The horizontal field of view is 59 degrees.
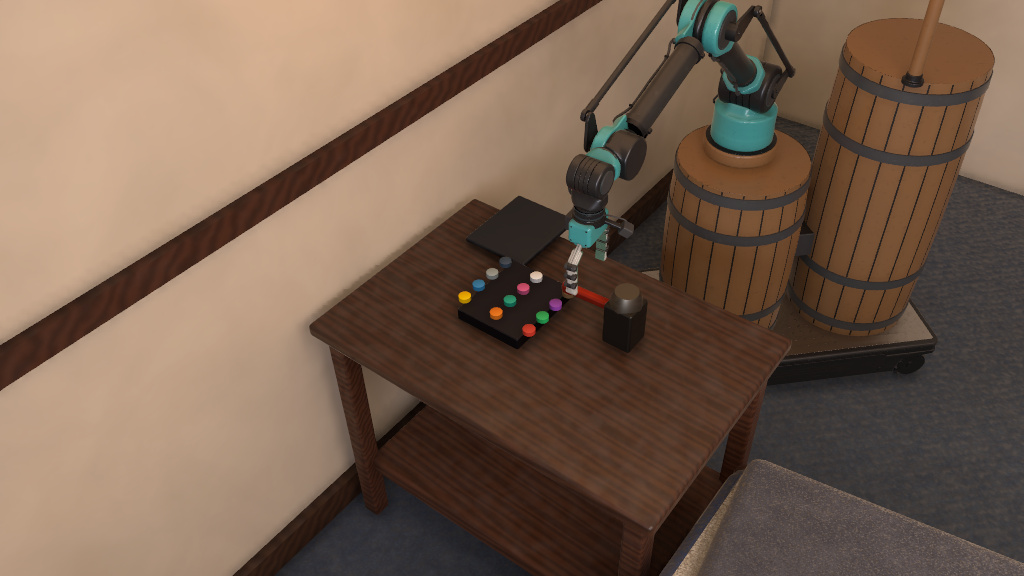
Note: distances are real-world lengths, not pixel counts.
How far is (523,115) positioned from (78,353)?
52.98 inches

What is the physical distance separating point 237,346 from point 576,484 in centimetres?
79.9

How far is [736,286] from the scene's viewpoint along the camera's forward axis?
2.512 metres

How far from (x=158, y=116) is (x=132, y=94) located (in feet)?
0.217

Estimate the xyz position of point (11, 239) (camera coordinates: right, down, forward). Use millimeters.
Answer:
(-796, -77, 1428)

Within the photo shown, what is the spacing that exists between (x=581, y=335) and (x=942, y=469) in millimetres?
1289

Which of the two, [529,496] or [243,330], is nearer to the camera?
[243,330]

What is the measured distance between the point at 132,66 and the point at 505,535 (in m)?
1.332

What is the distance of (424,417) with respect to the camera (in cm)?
244.9

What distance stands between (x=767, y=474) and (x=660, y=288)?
522 millimetres

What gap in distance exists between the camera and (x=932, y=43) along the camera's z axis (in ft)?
7.602

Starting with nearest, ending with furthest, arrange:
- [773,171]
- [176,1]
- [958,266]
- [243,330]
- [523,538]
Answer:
[176,1] < [243,330] < [523,538] < [773,171] < [958,266]

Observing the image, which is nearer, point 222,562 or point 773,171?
point 222,562

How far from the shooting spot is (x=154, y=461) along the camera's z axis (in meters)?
1.880

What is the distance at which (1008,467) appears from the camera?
255.9 cm

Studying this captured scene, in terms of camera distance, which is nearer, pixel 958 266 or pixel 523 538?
pixel 523 538

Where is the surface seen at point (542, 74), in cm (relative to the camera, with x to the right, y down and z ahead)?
(8.5, -59.5, 250.1)

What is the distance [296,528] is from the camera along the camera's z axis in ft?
7.740

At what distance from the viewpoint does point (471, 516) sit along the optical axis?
2.211m

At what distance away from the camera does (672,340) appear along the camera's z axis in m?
1.960

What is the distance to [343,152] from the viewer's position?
193.5cm

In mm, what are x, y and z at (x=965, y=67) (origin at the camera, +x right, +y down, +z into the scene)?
(1122, -546, 2221)

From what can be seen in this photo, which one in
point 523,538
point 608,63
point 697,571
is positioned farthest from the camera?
point 608,63
